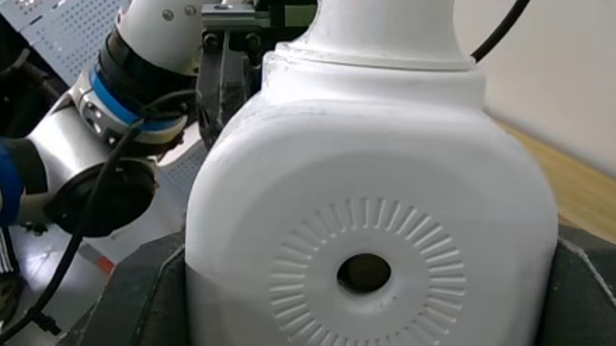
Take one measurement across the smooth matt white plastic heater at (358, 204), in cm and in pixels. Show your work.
Physical size ≈ 5.5 cm
Edges: (193, 194), (555, 218)
Size in pixels = sqrt((555 - 193)^2 + (218 - 194)^2) = 363 px
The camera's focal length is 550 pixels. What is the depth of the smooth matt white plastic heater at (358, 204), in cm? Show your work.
Distance from the camera = focal length * physical size / size in pixels = 550 * 5.5 / 363 = 8.3 cm
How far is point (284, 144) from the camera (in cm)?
7.7
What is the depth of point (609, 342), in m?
0.067
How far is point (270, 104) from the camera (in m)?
0.081
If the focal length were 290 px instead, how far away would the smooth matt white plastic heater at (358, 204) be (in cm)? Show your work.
Distance from the camera = focal length * physical size / size in pixels = 290 * 5.5 / 363 = 4.4 cm
